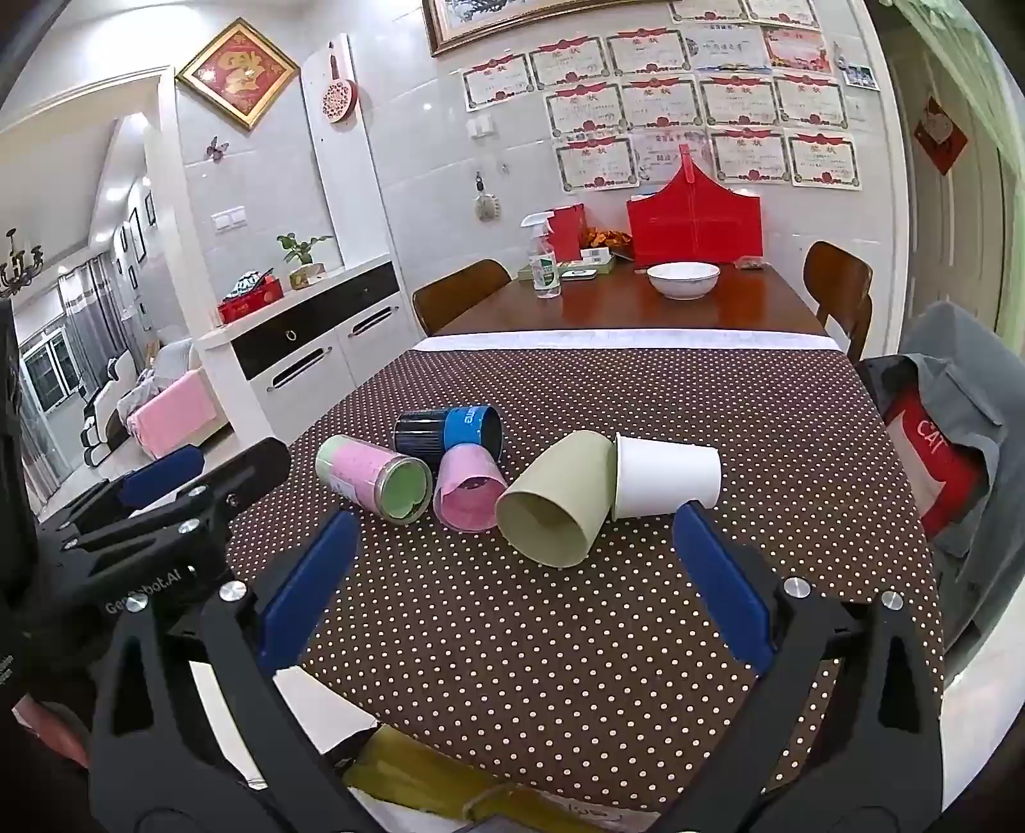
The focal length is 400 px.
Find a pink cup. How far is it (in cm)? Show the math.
Position in the image: (471, 484)
Endpoints: (462, 531), (480, 445)
Size in pixels = √((480 - 462)² + (531 - 445)²) = 88 px
Actual size ≈ 8.3 cm
Distance = focal length × actual size / size in pixels = 400 × 8.3 / 88 = 37.7 cm
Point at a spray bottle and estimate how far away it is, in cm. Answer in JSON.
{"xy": [542, 255], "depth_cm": 93.5}
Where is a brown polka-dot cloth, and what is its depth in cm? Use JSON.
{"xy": [592, 681], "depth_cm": 20.4}
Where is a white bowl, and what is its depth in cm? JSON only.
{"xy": [681, 282], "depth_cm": 74.6}
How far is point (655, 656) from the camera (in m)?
0.21
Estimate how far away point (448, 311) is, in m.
1.10
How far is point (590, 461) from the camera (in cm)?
30.4
